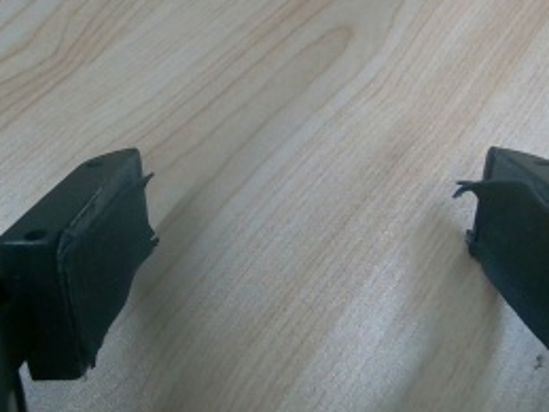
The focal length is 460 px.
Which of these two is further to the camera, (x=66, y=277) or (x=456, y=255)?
(x=456, y=255)

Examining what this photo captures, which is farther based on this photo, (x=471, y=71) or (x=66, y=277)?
(x=471, y=71)

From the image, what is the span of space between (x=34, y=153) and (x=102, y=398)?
0.201ft

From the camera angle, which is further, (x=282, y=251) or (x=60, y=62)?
(x=60, y=62)

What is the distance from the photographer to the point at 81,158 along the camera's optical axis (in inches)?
4.51

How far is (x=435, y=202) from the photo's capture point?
11.0 centimetres

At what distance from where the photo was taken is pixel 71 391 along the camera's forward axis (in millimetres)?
95

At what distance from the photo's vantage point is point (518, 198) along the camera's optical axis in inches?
3.15

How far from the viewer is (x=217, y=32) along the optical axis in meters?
0.13

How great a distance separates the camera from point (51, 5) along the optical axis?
0.13m

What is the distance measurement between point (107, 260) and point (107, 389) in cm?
3.4

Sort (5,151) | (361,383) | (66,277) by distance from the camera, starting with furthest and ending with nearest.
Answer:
(5,151) > (361,383) > (66,277)

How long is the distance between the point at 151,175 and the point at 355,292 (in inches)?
2.17

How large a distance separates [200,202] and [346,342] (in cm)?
4.6

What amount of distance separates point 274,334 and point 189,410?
2.2 centimetres

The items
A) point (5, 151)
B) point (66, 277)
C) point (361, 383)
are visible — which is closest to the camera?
point (66, 277)

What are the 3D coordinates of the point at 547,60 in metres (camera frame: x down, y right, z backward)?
(-0.041, 0.077, -0.125)

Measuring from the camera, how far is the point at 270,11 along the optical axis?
5.20 inches

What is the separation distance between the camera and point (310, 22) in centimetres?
13.0

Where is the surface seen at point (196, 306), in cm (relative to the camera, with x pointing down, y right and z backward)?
(2.2, -1.7, -10.1)

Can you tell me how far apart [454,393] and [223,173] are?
0.230ft

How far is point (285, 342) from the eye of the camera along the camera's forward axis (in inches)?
3.86

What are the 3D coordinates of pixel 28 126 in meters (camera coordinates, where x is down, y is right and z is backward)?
(-0.020, -0.063, -0.118)
